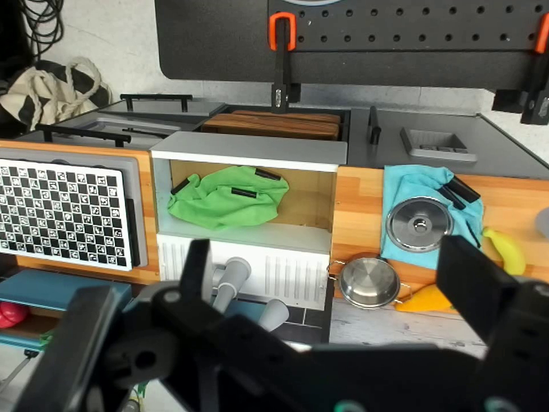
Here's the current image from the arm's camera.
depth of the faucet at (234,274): 72.6 cm
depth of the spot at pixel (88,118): 99.5 cm
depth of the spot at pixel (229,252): 76.7 cm
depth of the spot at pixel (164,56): 54.4 cm
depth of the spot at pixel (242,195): 79.3 cm
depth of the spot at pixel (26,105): 131.9 cm
